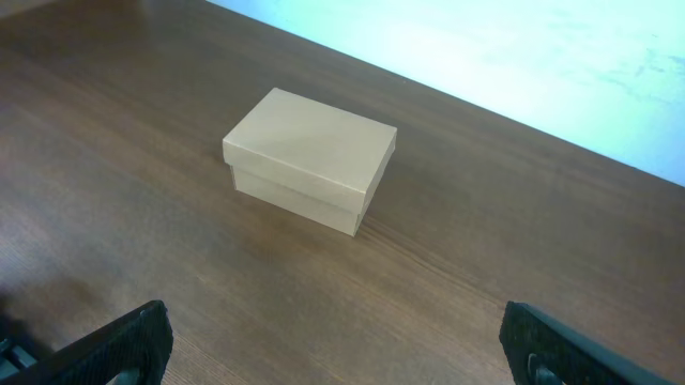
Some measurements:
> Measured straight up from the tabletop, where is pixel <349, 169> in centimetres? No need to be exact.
Its height is 10 cm.
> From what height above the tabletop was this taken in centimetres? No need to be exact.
It's 42 cm up.
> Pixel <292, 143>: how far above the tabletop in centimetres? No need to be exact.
It's 10 cm up.
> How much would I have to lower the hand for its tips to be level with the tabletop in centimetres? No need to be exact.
The tips are 32 cm up.
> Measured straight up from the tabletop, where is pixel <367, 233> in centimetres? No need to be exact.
Its height is 0 cm.
